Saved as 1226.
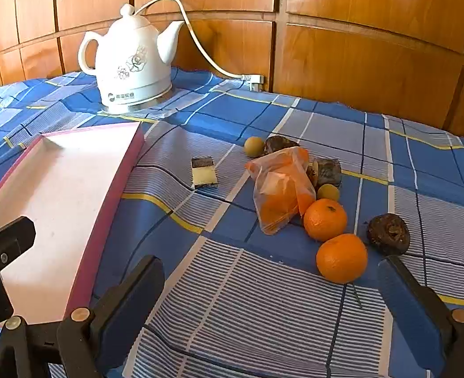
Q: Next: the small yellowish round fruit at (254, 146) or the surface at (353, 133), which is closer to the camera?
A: The small yellowish round fruit at (254, 146).
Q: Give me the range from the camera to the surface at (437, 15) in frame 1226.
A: About 31.3 cm.
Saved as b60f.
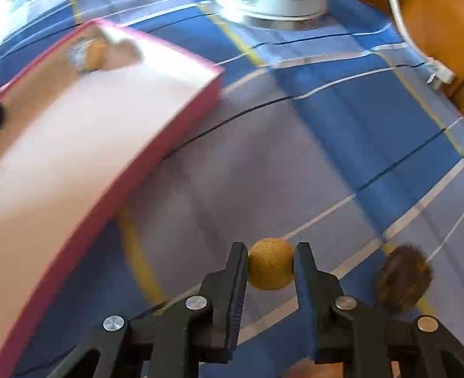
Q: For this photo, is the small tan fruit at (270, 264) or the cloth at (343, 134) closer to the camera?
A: The small tan fruit.
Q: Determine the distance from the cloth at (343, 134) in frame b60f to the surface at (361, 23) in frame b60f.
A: About 22.5 cm.
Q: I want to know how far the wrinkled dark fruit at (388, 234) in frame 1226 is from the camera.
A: About 21.8 cm.
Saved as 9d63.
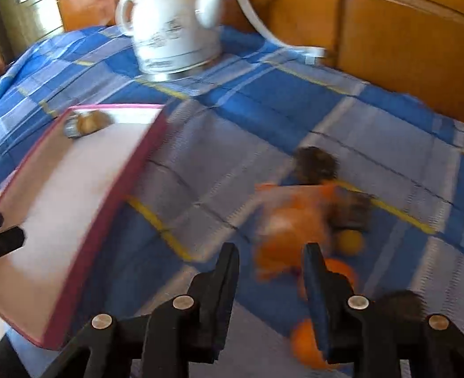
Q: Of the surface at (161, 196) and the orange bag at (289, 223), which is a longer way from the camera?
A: The surface at (161, 196).
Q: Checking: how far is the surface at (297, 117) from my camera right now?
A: About 33.3 cm.
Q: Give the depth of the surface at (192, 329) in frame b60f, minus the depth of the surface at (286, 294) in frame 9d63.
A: -13.2 cm.
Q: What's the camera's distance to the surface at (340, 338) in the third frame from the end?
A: About 16.7 cm.
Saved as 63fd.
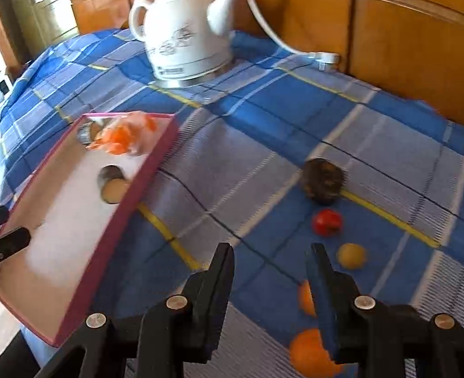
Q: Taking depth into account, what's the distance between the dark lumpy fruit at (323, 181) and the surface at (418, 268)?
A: About 12.8 cm.
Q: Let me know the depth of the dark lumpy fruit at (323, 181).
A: About 25.3 cm.
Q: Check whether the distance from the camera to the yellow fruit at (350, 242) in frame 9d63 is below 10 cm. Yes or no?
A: No.
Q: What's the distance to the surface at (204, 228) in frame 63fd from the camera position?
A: About 26.6 cm.
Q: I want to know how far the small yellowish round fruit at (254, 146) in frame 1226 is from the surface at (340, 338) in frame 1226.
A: About 24.5 cm.
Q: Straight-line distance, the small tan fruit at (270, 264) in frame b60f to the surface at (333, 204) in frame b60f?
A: About 9.5 cm.
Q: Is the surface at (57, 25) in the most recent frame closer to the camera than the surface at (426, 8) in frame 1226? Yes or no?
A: No.
